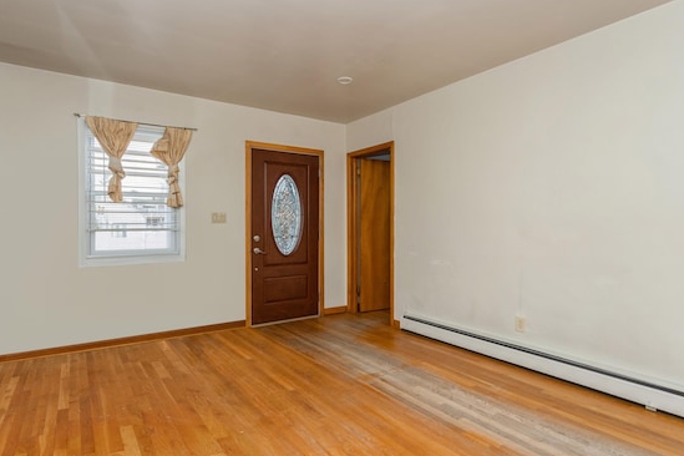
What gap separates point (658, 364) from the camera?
268 centimetres

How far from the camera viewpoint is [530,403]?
2748 mm

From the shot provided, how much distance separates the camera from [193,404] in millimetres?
2698

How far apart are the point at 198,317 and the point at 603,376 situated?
3653 millimetres

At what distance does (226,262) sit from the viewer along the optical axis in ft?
15.1

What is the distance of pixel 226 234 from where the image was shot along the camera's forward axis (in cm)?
459

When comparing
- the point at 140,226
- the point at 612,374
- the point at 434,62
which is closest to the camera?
the point at 612,374

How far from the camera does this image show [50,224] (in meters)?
3.63

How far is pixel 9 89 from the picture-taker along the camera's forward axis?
11.3 feet

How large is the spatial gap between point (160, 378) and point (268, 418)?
3.70 ft

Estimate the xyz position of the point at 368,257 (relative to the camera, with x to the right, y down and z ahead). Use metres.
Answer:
(0.35, 0.39, 5.58)

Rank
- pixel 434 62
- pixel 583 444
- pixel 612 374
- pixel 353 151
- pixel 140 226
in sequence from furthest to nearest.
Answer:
pixel 353 151, pixel 140 226, pixel 434 62, pixel 612 374, pixel 583 444

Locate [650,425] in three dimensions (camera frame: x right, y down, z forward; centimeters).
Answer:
(178, 114, 245)

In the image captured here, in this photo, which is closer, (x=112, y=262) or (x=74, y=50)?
(x=74, y=50)

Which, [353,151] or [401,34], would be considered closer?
[401,34]

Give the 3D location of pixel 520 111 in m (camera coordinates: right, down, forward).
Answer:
(1.47, -0.96, 3.44)

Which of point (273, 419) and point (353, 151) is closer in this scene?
point (273, 419)

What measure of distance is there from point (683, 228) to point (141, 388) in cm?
371

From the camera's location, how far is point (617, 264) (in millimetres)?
2855

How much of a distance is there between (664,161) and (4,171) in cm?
493

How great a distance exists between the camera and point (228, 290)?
4618mm

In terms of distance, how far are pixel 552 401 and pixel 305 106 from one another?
143 inches

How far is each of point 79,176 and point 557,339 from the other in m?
4.30
